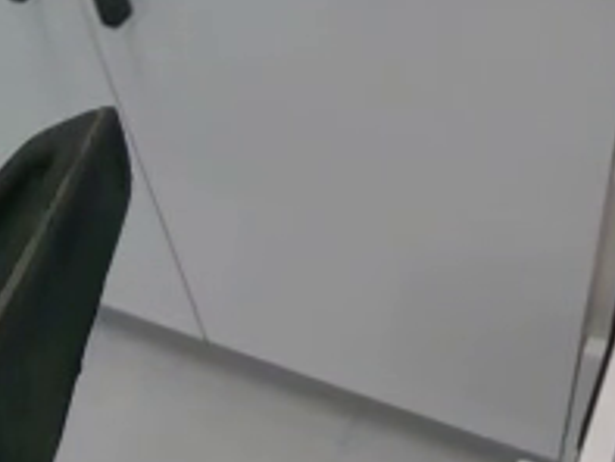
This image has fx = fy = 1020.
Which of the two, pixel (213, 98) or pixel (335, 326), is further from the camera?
pixel (335, 326)
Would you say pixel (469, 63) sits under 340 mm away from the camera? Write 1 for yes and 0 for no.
0
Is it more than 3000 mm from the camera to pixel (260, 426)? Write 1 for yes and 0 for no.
0
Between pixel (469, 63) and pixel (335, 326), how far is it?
395 mm
